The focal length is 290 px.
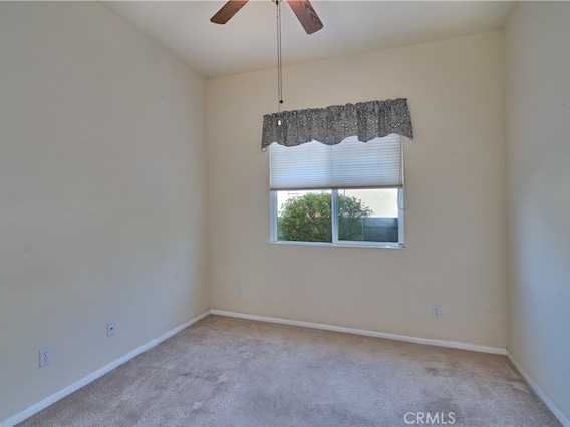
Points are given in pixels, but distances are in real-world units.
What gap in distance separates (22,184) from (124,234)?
83cm

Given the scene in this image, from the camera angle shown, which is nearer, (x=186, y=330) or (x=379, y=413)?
(x=379, y=413)

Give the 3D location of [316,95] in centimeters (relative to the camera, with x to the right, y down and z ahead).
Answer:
(35, -129, 319)

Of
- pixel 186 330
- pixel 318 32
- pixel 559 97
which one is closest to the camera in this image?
pixel 559 97

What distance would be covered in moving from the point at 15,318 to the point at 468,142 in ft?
12.2

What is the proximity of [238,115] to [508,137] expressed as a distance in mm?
2724

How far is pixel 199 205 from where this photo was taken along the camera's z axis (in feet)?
11.5

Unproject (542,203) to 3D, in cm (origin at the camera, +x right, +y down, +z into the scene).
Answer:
(174, -6, 199)

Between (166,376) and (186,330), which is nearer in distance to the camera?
(166,376)

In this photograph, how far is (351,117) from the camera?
2994mm

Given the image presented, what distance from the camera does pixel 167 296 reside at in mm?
2995

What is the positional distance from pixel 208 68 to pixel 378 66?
190 cm

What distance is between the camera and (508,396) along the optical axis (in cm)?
202

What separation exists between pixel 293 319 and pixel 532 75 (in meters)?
3.01

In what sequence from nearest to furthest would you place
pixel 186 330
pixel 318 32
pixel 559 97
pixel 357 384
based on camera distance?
1. pixel 559 97
2. pixel 357 384
3. pixel 318 32
4. pixel 186 330

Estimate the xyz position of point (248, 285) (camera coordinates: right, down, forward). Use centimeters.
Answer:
(-44, 87, 350)

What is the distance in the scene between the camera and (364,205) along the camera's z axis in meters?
3.10

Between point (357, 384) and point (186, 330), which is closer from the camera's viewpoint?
point (357, 384)

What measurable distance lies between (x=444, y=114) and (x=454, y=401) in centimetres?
237

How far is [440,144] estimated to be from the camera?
2781 mm

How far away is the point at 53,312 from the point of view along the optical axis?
1.98 meters

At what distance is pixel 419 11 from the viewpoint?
7.77 feet

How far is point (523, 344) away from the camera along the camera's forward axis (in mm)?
2306
